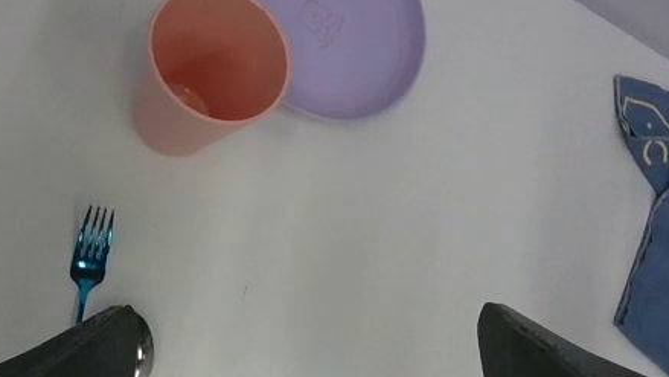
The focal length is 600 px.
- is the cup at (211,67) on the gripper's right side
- no
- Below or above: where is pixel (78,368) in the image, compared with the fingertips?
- below
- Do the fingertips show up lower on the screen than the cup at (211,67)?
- yes
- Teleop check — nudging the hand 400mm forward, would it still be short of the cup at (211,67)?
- no
